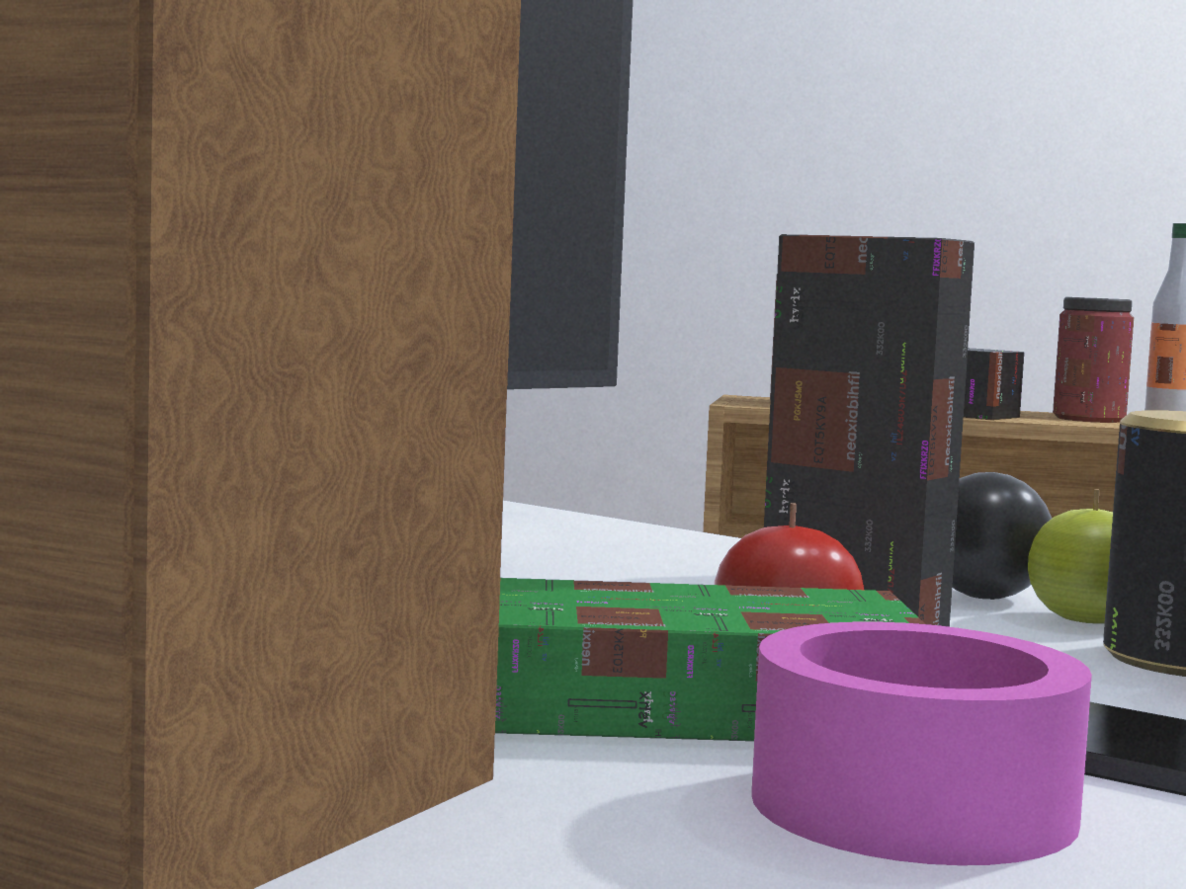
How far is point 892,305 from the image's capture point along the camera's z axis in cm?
73.3

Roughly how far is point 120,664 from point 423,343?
13.3cm

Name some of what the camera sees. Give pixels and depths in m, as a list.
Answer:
- box (873, 404): 0.742 m

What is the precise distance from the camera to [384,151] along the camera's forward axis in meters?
0.444

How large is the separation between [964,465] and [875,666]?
4.932 ft

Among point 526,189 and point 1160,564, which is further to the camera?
point 526,189

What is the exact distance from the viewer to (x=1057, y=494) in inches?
78.21

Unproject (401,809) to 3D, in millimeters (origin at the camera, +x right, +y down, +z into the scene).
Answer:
(-56, 107, 478)

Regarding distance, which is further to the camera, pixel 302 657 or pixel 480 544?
pixel 480 544

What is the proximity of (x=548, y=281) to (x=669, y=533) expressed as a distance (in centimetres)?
17.7

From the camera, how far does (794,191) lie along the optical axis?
3188 mm

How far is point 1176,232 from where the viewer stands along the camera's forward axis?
1881mm

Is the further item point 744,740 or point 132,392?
point 744,740

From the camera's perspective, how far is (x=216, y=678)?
1.324ft

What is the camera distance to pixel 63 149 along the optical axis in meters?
0.378

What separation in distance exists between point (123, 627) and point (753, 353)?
289.3 cm

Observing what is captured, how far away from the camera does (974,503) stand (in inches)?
32.68

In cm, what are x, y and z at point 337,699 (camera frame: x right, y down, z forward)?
(-7.0, 7.0, 44.7)
